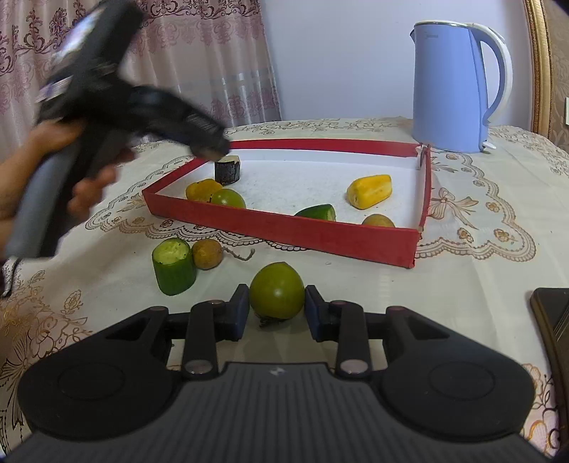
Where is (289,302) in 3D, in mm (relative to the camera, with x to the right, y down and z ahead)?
(7, 38, 129)

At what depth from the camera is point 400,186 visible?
274 mm

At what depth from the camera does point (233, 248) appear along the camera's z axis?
232 mm

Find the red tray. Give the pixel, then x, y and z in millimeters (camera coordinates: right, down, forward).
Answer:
(284,231), at (7, 4, 212)

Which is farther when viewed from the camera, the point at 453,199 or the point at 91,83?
the point at 453,199

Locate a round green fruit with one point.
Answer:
(276, 289)

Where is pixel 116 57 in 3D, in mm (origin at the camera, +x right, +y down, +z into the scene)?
(-98, -102, 115)

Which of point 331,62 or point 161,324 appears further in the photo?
point 331,62

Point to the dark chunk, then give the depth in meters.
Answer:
[228,171], 0.337 meters

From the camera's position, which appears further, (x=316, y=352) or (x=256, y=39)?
(x=256, y=39)

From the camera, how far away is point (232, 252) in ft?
0.744

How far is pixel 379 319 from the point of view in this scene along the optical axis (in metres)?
0.087

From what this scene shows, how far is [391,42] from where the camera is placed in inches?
31.78

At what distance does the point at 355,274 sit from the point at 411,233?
5.0 cm

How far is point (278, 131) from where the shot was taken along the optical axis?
0.566 metres

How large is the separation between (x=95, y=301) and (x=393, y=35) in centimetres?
119.6

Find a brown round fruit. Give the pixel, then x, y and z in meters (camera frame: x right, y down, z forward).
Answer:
(206,253), at (-0.054, 0.022, 0.203)

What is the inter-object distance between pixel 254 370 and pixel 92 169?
166 millimetres

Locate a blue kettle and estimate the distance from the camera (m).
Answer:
(452,85), 0.311 m

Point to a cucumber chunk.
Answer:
(174, 266)

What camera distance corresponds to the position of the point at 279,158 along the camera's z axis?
39.0 centimetres

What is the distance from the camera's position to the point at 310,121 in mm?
616

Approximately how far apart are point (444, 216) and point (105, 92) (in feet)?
0.947
